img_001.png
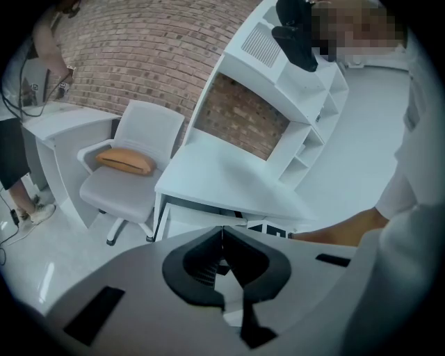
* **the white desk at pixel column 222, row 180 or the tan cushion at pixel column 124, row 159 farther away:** The tan cushion
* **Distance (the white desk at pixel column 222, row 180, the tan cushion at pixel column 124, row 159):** 62.4 cm
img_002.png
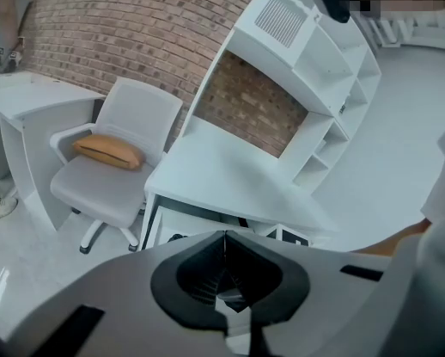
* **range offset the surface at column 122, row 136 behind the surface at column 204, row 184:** 28.4 cm
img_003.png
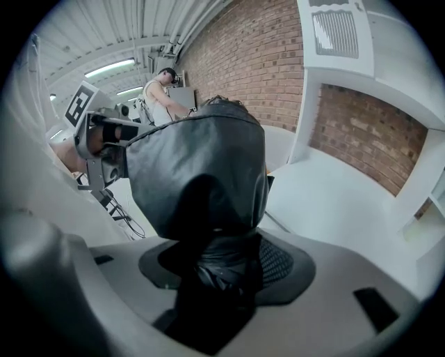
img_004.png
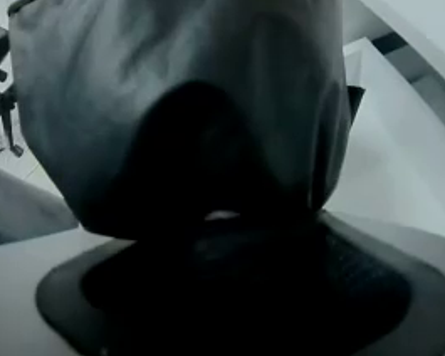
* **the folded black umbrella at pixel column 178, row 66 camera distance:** 6.3 cm
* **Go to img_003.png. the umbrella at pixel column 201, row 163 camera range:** 6.8 cm
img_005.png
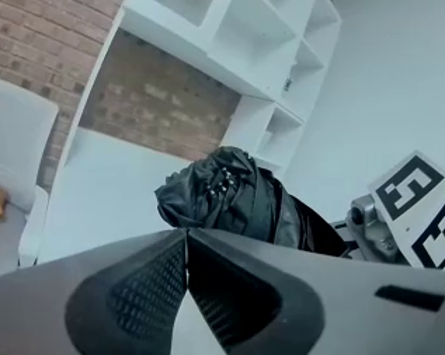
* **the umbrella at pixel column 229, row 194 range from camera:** 14.5 cm
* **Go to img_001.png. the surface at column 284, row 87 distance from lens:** 59.5 cm
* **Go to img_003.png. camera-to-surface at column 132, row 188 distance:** 7.4 cm
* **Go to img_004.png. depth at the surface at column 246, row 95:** 7.0 cm
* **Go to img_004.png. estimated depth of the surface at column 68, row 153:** 7.9 cm
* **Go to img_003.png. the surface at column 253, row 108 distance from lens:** 92.8 cm
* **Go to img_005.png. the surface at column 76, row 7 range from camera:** 51.3 cm
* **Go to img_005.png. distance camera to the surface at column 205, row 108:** 104.8 cm
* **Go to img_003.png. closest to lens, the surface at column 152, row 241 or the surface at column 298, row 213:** The surface at column 152, row 241
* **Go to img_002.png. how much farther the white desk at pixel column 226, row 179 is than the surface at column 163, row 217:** 5.8 cm
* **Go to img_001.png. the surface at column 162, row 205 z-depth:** 31.5 cm
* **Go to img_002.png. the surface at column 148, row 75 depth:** 57.5 cm
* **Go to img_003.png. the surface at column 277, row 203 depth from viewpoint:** 33.9 cm
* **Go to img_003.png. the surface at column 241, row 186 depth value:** 7.8 cm
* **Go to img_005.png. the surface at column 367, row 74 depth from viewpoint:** 110.1 cm
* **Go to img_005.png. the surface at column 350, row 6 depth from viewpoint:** 116.7 cm
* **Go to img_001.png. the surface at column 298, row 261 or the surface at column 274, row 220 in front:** The surface at column 298, row 261
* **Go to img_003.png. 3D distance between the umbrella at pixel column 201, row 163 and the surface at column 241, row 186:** 3.4 cm
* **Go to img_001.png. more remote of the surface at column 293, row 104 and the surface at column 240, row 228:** The surface at column 293, row 104
